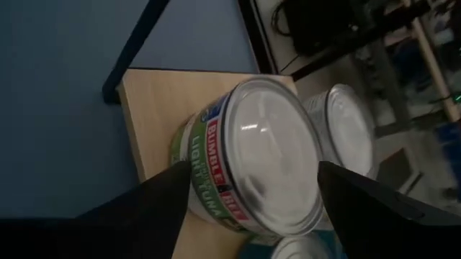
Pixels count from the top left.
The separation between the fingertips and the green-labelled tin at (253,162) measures 0.004 m.
